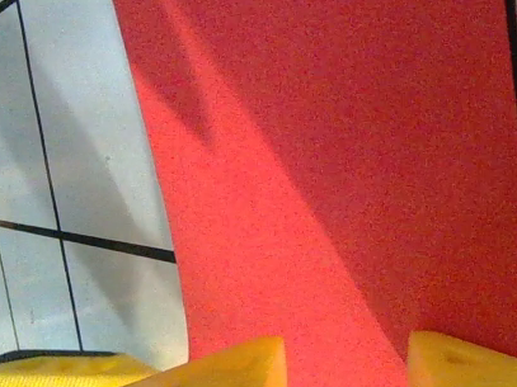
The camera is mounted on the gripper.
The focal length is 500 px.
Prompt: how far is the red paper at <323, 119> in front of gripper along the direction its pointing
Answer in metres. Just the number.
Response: 0.026

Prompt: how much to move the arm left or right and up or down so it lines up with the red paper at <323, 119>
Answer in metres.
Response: 0.004 left, 0.038 up

